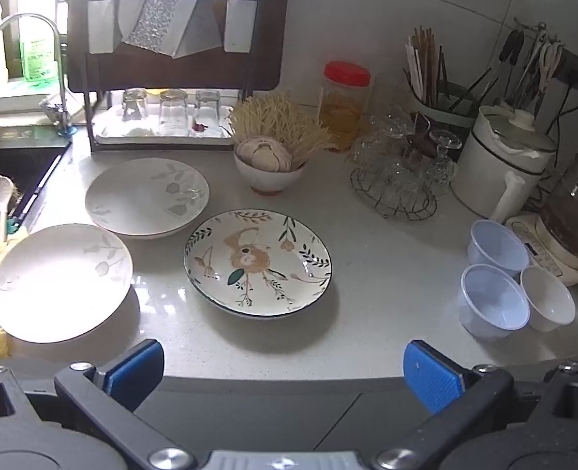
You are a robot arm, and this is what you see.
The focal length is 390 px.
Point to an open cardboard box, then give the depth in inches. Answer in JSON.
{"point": null, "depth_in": null}
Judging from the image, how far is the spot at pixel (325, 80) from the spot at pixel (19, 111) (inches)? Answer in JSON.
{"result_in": 27.7}
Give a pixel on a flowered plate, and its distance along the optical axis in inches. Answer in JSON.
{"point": [257, 263], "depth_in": 19.9}
